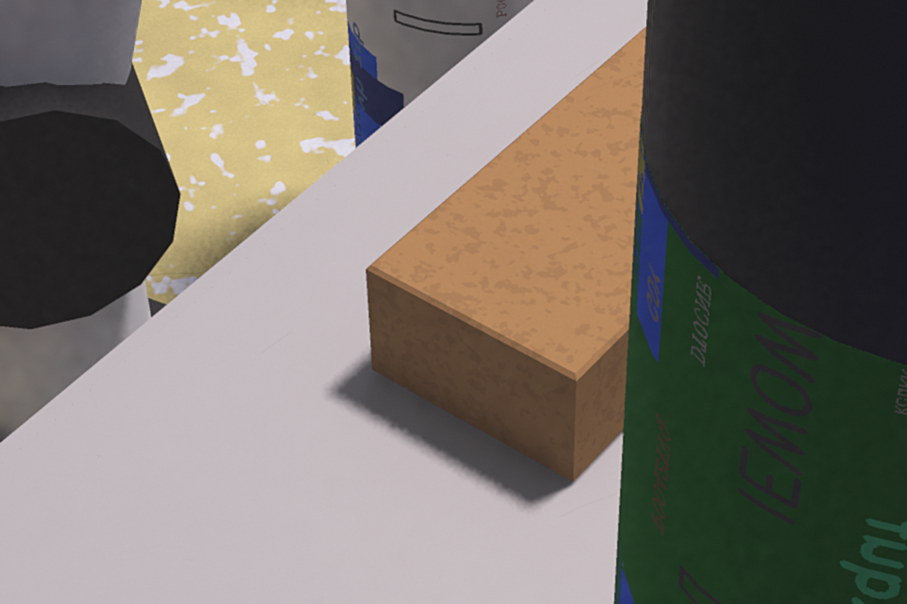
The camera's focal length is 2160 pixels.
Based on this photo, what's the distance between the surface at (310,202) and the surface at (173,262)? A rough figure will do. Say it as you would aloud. Two hundred ninety-six millimetres.
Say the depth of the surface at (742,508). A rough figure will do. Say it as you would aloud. Two hundred thirty-six millimetres.
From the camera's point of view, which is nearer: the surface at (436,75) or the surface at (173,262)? The surface at (436,75).
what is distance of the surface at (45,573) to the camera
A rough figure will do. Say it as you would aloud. Three hundred eighty-three millimetres.
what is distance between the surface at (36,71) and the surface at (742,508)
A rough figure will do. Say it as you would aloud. Three hundred thirty-nine millimetres.
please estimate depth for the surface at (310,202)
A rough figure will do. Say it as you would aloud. Four hundred fifty-two millimetres.
